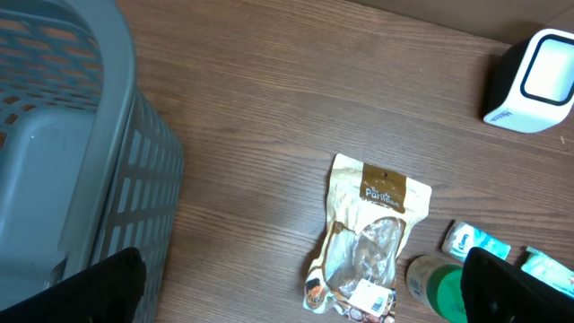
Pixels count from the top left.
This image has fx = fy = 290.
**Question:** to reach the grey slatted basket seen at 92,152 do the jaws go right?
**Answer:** No.

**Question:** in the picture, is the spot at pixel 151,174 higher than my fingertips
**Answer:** Yes.

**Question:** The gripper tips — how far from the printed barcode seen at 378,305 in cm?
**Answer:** 35.3 cm.

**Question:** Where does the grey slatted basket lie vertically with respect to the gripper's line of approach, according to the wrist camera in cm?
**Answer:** Up by 0.9 cm.

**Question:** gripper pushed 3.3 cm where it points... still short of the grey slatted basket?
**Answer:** Yes.

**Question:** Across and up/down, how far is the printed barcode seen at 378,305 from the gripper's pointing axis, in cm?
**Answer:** Right by 12.0 cm / down by 27.0 cm.

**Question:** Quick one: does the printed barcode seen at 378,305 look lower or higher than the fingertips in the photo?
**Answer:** Lower.

